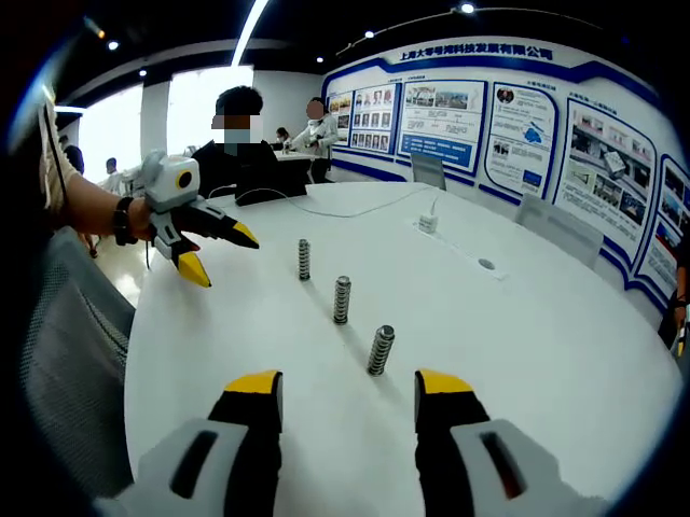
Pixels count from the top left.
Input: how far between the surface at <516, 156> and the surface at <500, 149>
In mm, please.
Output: roughly 178 mm
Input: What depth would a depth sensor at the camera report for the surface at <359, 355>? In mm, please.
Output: roughly 212 mm
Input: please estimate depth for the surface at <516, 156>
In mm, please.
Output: roughly 1413 mm
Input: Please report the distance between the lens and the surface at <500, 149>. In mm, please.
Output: roughly 1524 mm
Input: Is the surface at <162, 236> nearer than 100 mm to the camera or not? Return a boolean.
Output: false
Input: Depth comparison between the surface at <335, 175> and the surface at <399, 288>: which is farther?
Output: the surface at <335, 175>
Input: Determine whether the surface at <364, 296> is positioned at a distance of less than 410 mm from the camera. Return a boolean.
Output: true
